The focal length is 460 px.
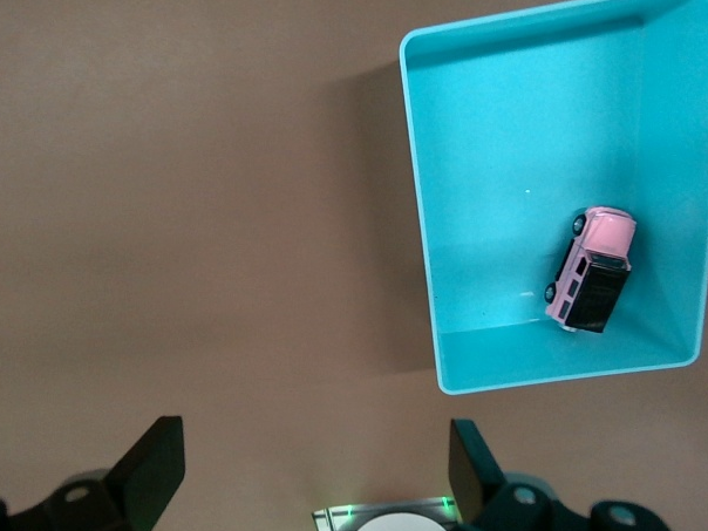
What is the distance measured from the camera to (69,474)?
58.0 centimetres

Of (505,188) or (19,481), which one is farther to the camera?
(19,481)

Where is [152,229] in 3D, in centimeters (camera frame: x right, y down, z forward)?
(-20.8, -3.8, 46.5)

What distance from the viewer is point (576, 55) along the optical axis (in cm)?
39.8

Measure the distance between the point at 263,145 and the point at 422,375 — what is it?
0.299 m

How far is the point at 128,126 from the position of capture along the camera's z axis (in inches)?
16.91

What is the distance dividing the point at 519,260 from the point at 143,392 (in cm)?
45.3

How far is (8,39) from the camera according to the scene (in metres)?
0.407

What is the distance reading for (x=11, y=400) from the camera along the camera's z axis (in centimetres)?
53.8

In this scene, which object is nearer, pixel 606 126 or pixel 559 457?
pixel 606 126

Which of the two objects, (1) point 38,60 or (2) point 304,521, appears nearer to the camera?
(1) point 38,60

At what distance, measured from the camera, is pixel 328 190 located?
1.459 ft

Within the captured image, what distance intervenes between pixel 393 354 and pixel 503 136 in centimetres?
25.2

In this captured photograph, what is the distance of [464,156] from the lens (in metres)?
0.434

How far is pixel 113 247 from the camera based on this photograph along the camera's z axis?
47.3 centimetres

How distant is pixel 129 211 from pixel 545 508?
463 mm

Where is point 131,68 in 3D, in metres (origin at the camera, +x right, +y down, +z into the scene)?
(-0.204, -0.181, 0.412)

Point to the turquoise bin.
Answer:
(420, 192)
